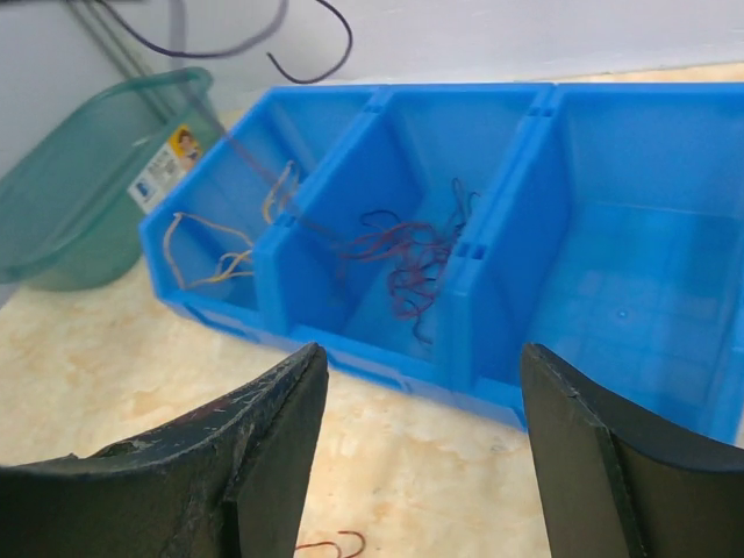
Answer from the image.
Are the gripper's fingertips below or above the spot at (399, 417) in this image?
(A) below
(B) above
(B) above
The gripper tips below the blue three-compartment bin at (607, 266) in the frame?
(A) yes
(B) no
(A) yes
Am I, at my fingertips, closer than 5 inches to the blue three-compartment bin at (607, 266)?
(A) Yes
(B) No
(B) No
